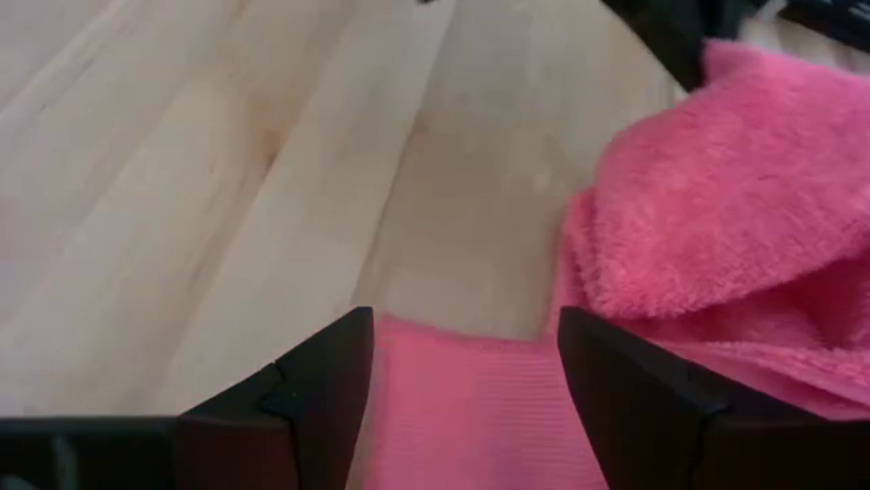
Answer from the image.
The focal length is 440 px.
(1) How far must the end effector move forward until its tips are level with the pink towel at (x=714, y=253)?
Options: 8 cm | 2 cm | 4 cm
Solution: 4 cm
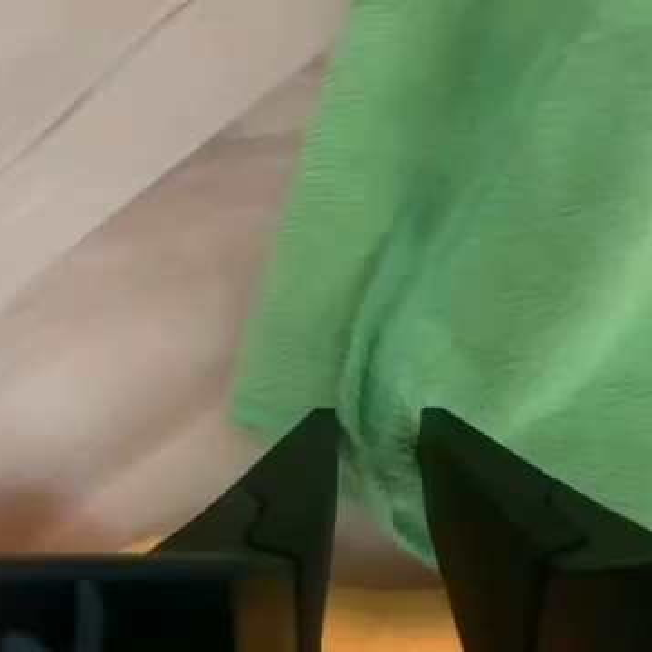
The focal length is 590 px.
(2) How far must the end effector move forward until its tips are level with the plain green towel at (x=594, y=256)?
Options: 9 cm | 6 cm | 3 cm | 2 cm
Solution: 3 cm
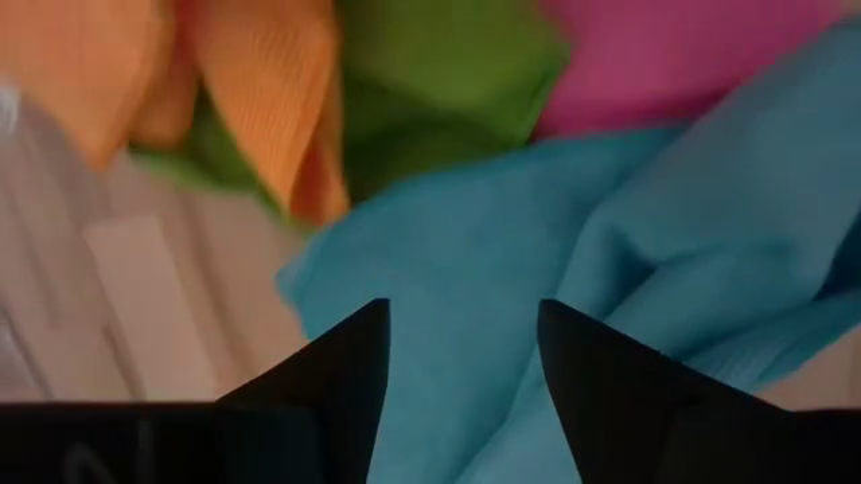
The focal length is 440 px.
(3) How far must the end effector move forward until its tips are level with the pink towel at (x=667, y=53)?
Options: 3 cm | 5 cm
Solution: 5 cm
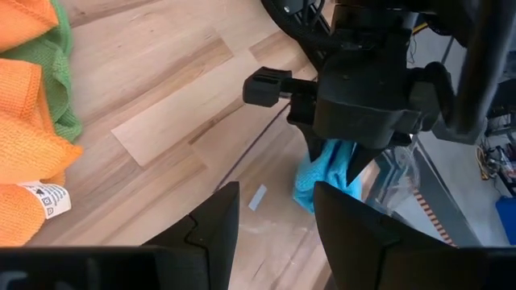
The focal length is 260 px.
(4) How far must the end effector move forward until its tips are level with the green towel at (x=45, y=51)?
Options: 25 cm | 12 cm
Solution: 12 cm
